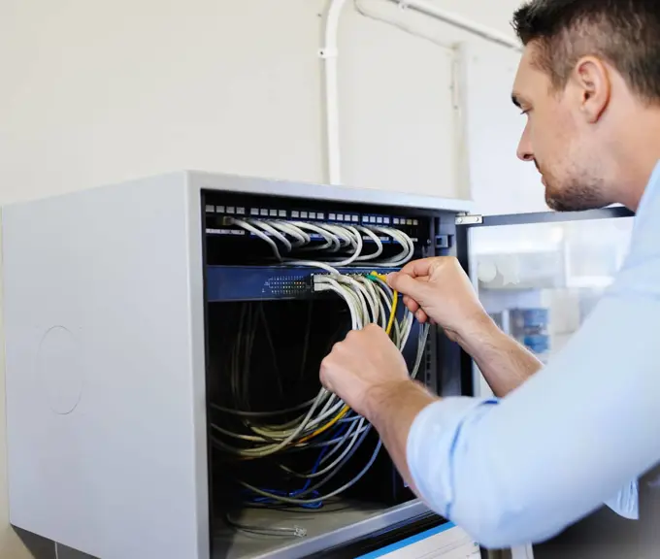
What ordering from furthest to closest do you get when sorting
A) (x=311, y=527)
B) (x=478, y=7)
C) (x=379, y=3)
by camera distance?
(x=478, y=7) > (x=379, y=3) > (x=311, y=527)

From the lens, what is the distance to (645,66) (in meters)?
0.72

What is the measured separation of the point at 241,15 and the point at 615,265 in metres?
1.03

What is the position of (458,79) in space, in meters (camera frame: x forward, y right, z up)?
(1.99, 0.36, 0.56)

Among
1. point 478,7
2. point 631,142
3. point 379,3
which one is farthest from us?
point 478,7

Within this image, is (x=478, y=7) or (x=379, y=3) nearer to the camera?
(x=379, y=3)

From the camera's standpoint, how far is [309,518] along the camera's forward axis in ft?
3.25

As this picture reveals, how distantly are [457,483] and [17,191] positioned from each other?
32.2 inches

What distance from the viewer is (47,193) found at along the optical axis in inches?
44.7

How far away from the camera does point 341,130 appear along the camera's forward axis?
5.40 feet

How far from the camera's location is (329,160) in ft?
5.16

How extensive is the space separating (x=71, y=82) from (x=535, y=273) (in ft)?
3.74

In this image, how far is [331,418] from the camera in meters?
1.03

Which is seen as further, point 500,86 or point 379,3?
point 500,86

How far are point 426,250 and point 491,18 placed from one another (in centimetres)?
132

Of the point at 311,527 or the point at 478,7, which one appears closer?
the point at 311,527

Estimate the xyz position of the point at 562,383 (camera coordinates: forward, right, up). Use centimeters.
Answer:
(59, 19, -9)

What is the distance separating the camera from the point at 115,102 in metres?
1.23

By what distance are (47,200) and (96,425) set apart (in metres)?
0.32

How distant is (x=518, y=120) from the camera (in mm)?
2264

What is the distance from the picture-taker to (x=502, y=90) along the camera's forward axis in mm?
2180

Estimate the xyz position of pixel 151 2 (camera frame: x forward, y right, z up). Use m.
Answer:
(1.29, -0.32, 0.50)

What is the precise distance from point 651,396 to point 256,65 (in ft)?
3.63
